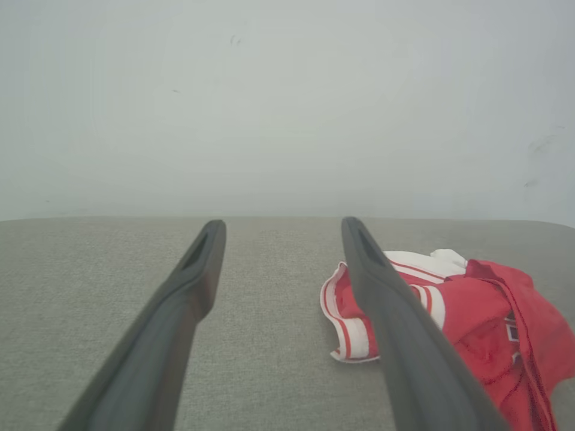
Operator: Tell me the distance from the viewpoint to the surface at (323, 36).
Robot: 50.1 centimeters
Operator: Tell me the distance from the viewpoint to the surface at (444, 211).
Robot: 71.6 centimeters
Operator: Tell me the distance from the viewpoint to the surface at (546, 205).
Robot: 75.1 centimeters
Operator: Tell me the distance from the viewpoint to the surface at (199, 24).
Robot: 47.2 centimeters
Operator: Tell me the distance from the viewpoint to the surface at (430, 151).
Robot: 63.3 centimeters
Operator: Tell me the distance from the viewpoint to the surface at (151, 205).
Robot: 61.2 centimeters
